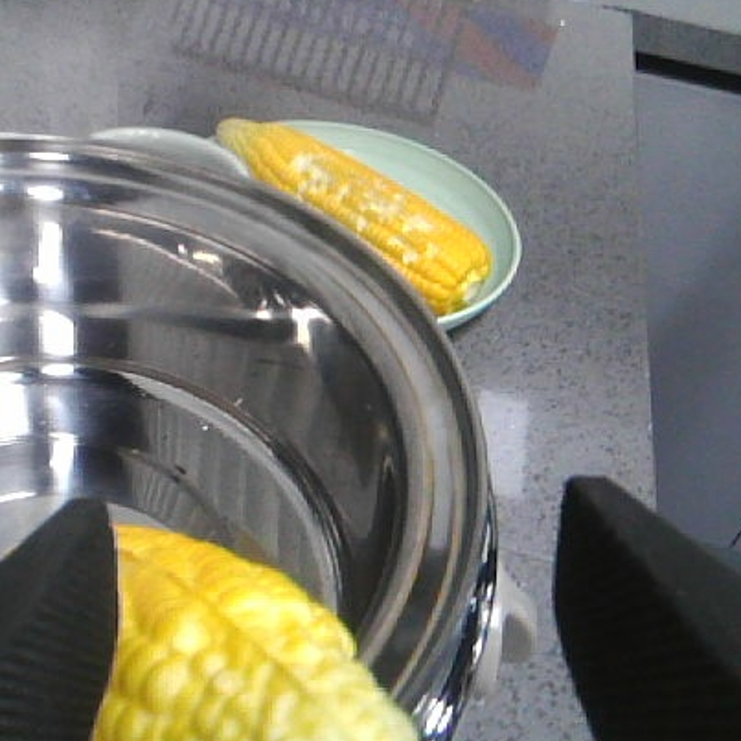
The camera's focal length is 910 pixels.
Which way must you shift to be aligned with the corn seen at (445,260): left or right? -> right
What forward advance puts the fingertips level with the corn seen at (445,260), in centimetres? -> approximately 32.1 cm
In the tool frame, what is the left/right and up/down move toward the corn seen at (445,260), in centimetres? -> 6.1 cm to the right and 6.6 cm down
